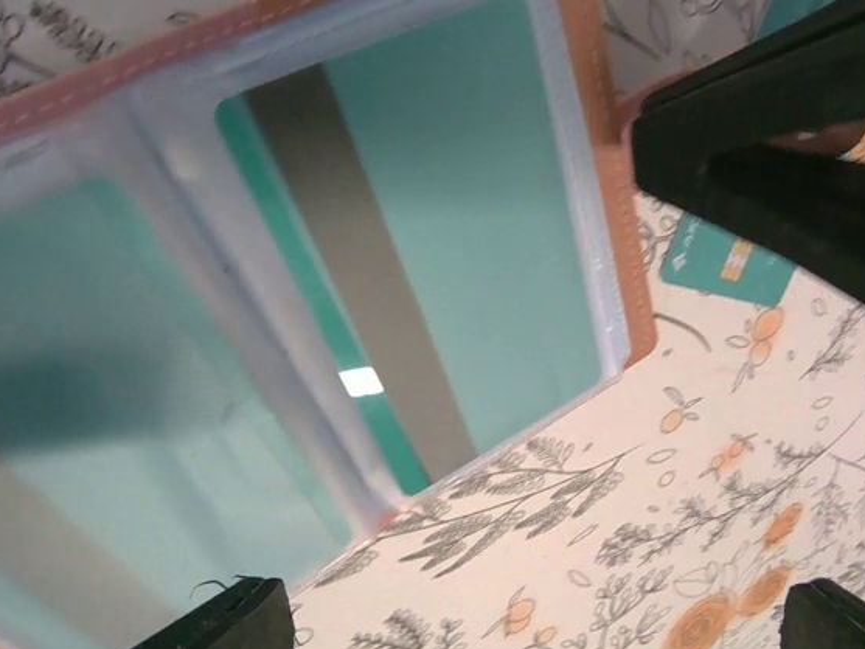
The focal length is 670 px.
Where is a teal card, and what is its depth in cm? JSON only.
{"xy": [715, 263], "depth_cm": 18.0}
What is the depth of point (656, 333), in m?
0.180
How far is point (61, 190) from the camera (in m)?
0.093
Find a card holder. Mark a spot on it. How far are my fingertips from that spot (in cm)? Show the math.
Where the fingertips would meet: at (540, 613), depth ≈ 9.5 cm
Card holder: at (257, 264), depth ≈ 11.2 cm
Ahead = object depth - fingertip depth = 11.2 - 9.5 = 1.7 cm
Right of the fingertips ≈ -4.7 cm
Down from the fingertips ≈ -5.2 cm
Distance = sqrt(ahead^2 + right^2 + down^2) = sqrt(1.7^2 + (-4.7)^2 + (-5.2)^2) = 7.2 cm
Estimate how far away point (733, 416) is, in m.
0.219
